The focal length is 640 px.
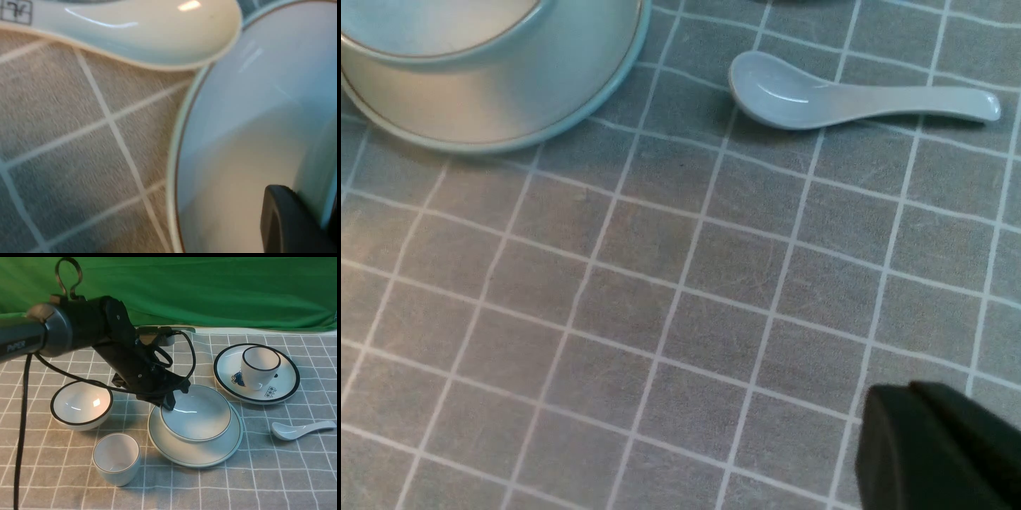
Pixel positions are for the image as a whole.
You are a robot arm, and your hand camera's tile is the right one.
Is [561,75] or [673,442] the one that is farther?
[561,75]

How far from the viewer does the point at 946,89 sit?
0.340 m

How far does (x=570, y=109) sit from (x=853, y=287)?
0.573 feet

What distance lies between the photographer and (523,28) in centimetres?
30.0

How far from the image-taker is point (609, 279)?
12.97 inches

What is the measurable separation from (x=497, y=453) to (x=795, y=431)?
143mm

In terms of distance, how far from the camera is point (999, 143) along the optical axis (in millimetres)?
343

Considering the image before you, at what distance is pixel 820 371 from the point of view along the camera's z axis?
1.025ft

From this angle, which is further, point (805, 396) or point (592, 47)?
point (592, 47)

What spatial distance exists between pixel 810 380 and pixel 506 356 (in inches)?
5.92

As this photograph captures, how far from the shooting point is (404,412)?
0.314 meters

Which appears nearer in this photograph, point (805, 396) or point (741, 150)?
point (805, 396)

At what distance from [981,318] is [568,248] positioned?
209 millimetres

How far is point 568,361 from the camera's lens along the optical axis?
31.8cm

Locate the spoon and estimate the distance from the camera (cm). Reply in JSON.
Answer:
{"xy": [845, 100], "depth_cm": 34.5}

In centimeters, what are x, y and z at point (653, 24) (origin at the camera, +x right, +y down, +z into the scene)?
(-1.6, -13.2, 37.0)

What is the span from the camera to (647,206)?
340 millimetres

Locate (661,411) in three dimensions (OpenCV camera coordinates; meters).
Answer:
(-0.009, 0.076, 0.310)
